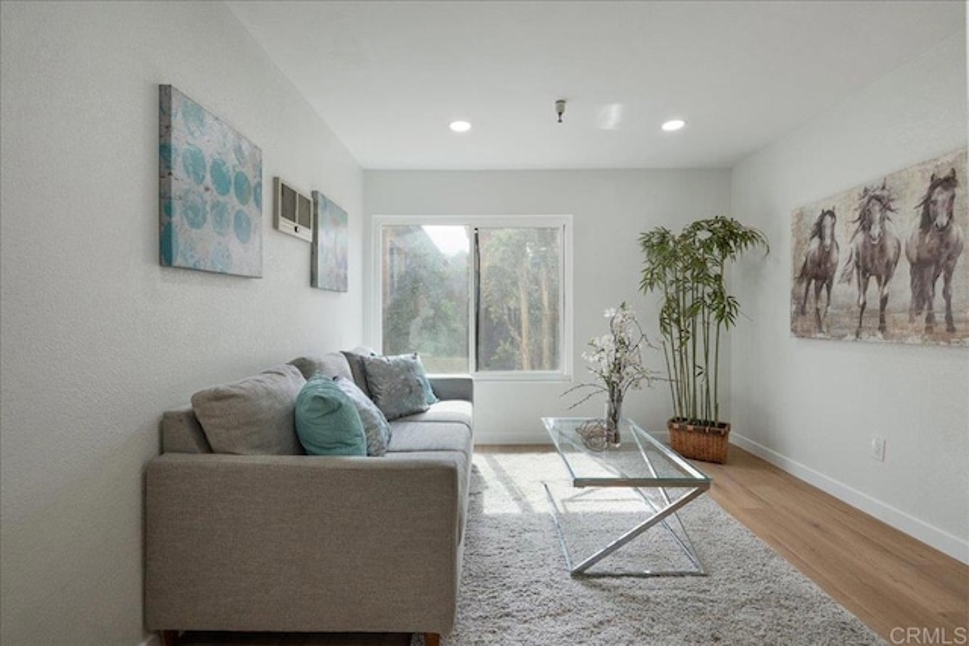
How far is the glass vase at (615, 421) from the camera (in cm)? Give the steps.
Edge pixels: (615, 396), (611, 446)
Physical size: about 26.6 cm
Apparent size = sqrt((615 - 611)^2 + (446 - 396)^2) = 50 px
Focal length: about 500 px
Depth = focal length * physical size / apparent size = 500 * 26.6 / 50 = 266.0 cm
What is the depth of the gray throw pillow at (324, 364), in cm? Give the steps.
Edge pixels: (290, 364), (348, 362)
Physical size: about 30.6 cm
Apparent size = sqrt((348 - 290)^2 + (364 - 362)^2) = 58 px
Depth = focal length * physical size / apparent size = 500 * 30.6 / 58 = 263.8 cm
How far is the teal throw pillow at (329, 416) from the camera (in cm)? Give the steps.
Edge pixels: (328, 377), (328, 456)
Physical size: about 29.5 cm
Apparent size = 456 - 377 = 79 px
Depth = focal length * physical size / apparent size = 500 * 29.5 / 79 = 186.7 cm
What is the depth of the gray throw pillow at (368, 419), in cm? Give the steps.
Edge pixels: (344, 377), (381, 456)
Physical size: about 37.9 cm
Apparent size = sqrt((381 - 344)^2 + (456 - 377)^2) = 87 px
Depth = focal length * physical size / apparent size = 500 * 37.9 / 87 = 217.8 cm
